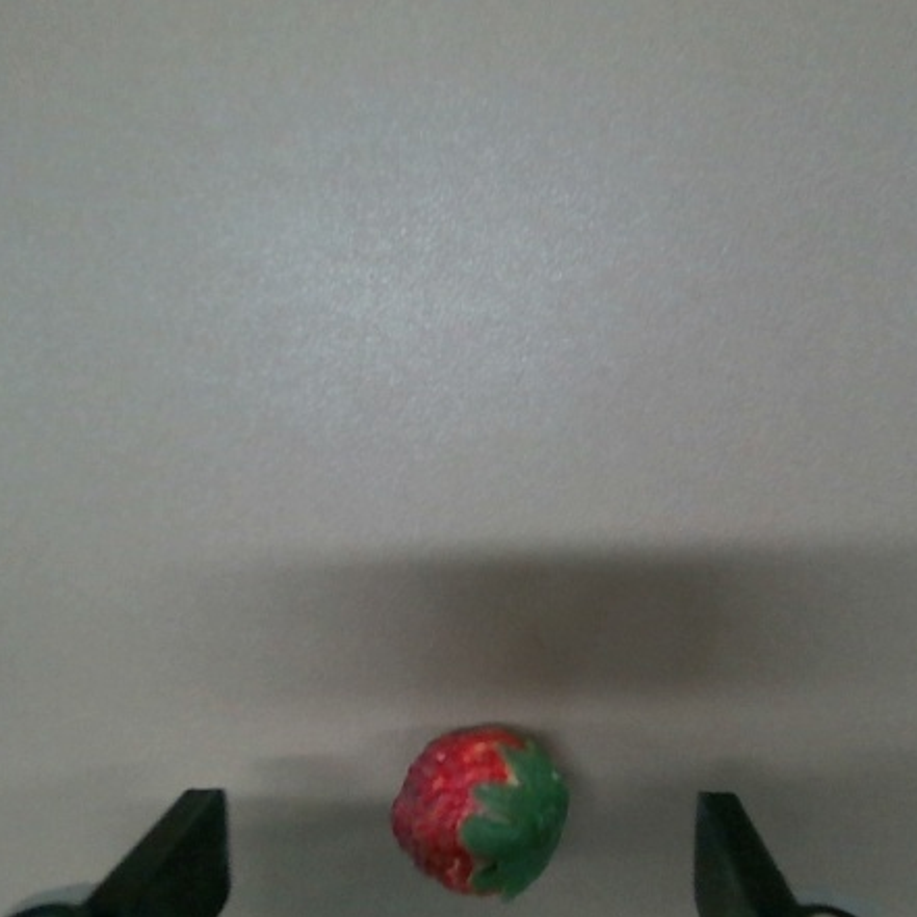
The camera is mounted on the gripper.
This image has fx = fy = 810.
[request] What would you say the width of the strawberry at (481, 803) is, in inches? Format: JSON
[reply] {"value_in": 1.3}
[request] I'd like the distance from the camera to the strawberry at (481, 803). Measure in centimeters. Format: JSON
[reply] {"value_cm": 15.2}
